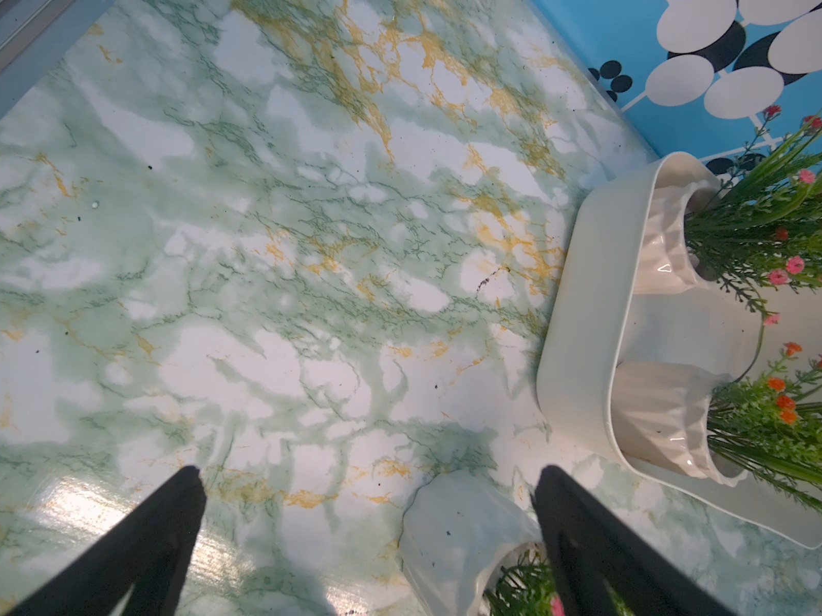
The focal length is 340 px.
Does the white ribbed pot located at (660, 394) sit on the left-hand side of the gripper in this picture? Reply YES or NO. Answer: NO
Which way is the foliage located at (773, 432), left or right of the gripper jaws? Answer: Right
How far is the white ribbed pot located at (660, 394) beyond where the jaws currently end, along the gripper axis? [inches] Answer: 6.4 inches
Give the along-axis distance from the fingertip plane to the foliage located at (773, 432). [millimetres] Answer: 109 millimetres
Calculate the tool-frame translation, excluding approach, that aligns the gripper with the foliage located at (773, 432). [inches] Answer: Right by 11.3 inches, down by 4.1 inches
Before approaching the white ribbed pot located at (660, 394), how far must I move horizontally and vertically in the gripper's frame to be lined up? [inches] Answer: Right by 10.0 inches, down by 4.7 inches
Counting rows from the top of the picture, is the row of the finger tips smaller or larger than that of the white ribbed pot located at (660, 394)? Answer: Larger
